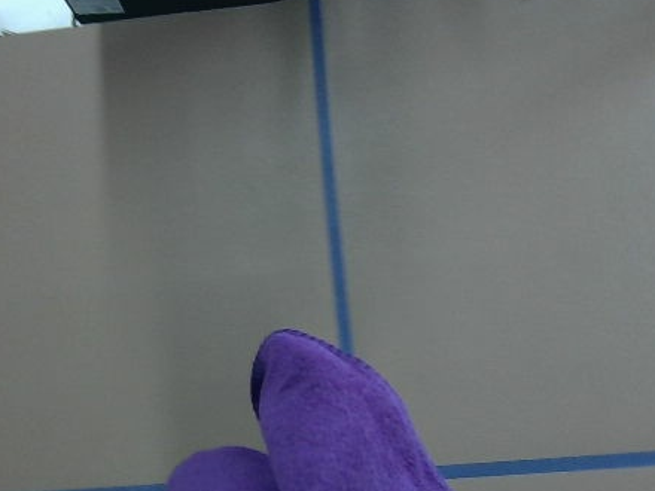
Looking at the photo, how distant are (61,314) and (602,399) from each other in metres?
0.417

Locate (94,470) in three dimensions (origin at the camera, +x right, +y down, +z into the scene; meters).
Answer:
(-0.177, 0.172, 0.509)

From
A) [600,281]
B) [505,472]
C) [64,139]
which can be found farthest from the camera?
[64,139]

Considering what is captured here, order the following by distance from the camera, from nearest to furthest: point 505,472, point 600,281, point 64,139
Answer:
point 505,472
point 600,281
point 64,139

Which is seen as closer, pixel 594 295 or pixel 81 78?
pixel 594 295

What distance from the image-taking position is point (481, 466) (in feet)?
1.646

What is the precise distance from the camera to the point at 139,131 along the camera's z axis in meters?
0.578

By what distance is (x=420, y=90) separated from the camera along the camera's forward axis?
0.577m

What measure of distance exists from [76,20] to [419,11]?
0.341 metres

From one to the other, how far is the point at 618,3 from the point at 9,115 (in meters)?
0.522

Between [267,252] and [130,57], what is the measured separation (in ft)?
0.709

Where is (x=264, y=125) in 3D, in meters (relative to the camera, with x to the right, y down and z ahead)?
(-0.053, -0.100, 0.575)

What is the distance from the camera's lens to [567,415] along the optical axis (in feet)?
1.669

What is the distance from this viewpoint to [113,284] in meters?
0.545

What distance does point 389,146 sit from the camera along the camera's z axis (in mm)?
566

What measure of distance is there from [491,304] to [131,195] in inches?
11.86

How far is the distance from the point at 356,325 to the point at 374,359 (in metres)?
0.029

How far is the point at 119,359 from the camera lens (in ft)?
1.738

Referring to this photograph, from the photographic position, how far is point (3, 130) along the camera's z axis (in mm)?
583

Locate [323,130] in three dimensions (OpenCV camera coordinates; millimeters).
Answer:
(-3, -95, 572)

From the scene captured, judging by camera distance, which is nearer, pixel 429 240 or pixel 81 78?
pixel 429 240

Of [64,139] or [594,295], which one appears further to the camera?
[64,139]

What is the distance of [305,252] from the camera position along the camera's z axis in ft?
1.794
